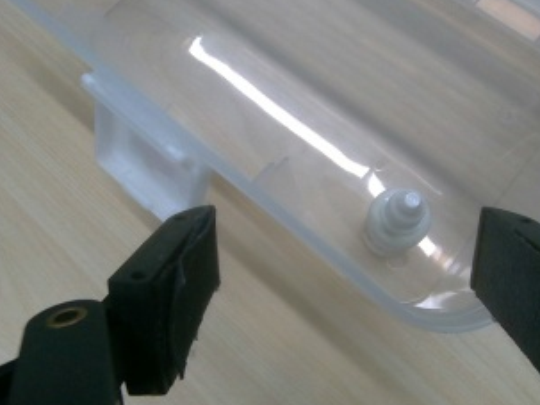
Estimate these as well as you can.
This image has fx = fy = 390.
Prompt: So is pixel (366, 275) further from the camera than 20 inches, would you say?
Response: No.

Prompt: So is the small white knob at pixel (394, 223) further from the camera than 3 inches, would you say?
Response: Yes.

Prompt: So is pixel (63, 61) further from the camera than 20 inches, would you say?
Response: No.

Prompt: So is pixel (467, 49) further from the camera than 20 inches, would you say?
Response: No.

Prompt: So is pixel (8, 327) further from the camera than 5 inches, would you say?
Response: Yes.

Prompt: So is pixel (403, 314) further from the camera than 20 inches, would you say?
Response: No.

